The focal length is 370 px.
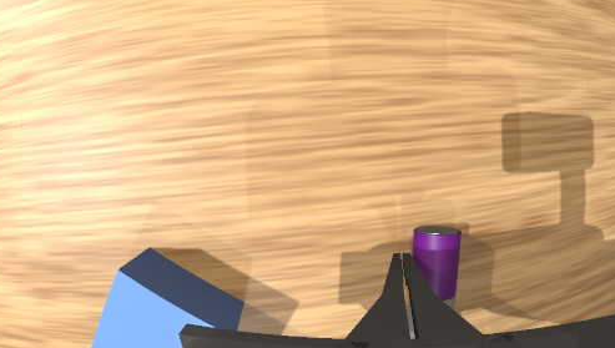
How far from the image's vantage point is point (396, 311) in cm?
10.2

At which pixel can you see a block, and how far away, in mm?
[151, 324], 121 mm

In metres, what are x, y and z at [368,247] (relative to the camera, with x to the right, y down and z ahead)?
(0.027, 0.033, 0.159)

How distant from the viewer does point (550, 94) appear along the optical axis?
0.526ft

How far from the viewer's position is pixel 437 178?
15.9 cm

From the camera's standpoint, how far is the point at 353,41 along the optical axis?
6.05 inches

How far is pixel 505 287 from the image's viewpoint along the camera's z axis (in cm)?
16.4

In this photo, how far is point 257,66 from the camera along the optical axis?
0.499ft

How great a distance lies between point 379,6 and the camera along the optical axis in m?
0.153

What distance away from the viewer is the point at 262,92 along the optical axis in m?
0.153

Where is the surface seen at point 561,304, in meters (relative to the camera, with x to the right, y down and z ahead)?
(0.146, 0.080, 0.168)
